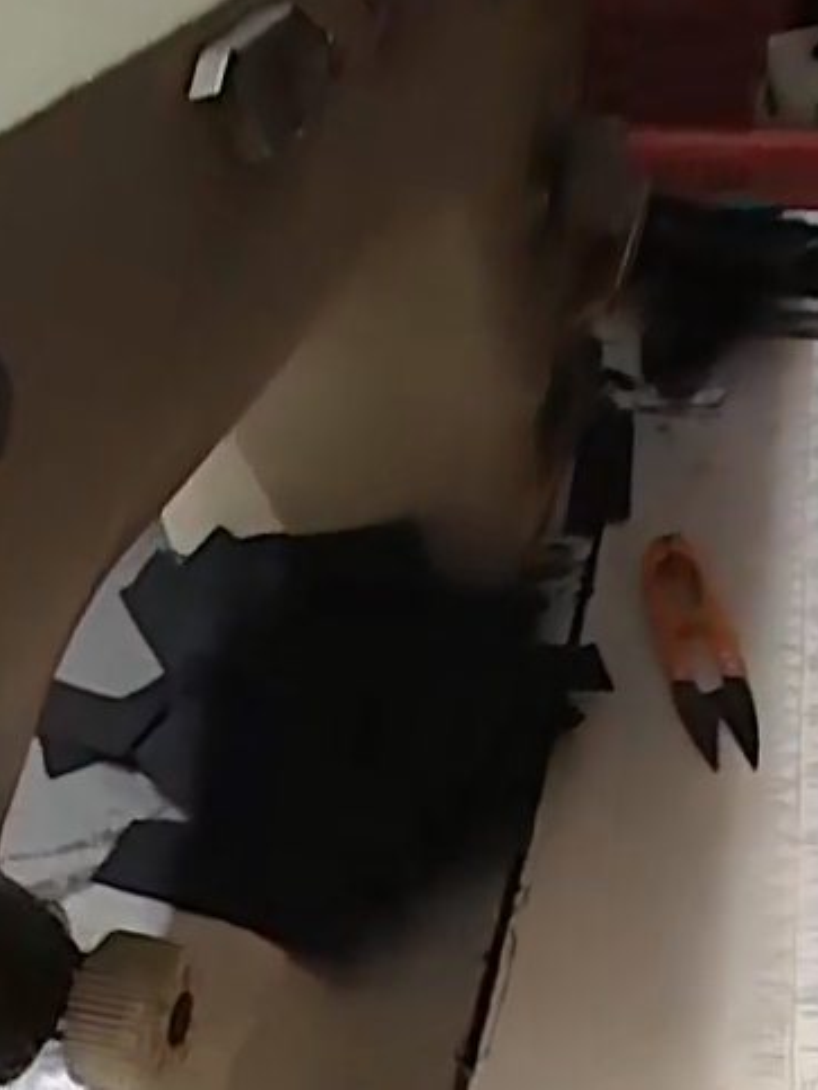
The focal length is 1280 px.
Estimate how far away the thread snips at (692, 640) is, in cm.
42.5
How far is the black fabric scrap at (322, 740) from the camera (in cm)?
40.0
